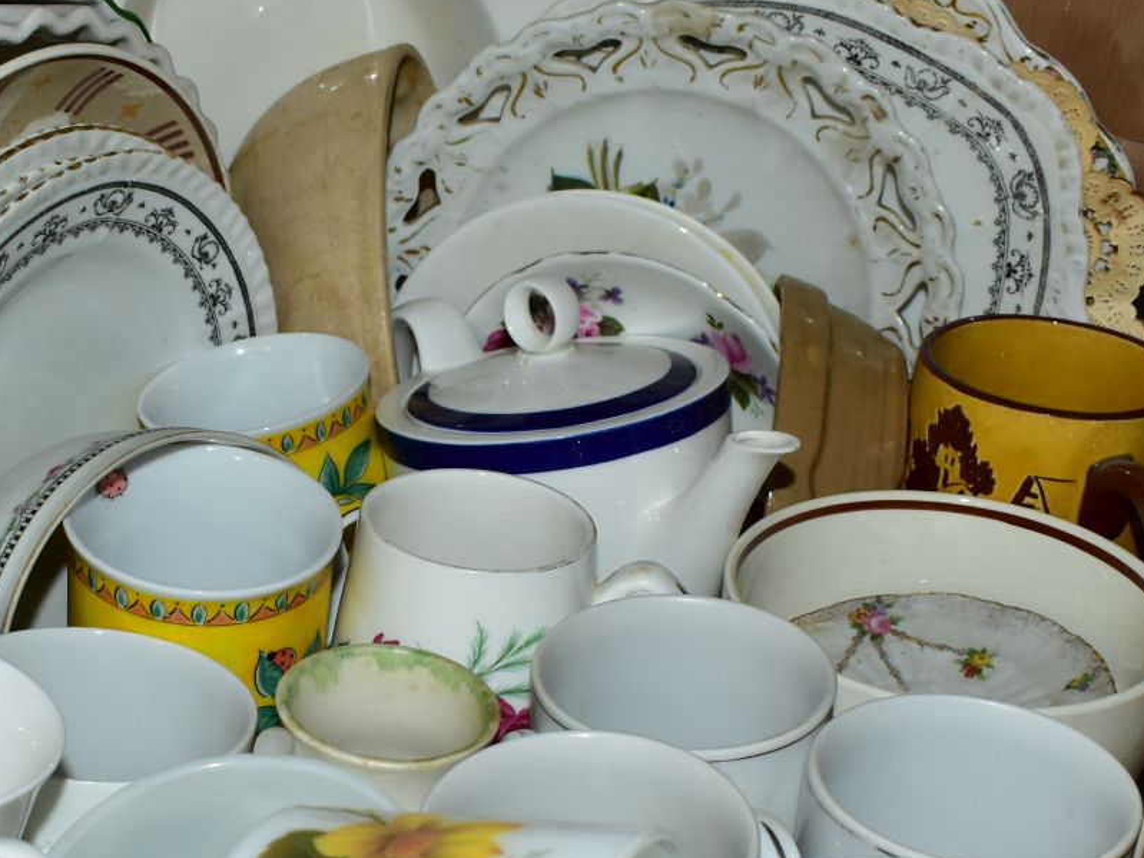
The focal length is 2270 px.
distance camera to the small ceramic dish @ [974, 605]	66 centimeters
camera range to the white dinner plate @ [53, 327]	64 centimeters
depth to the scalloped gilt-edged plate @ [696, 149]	72 centimeters
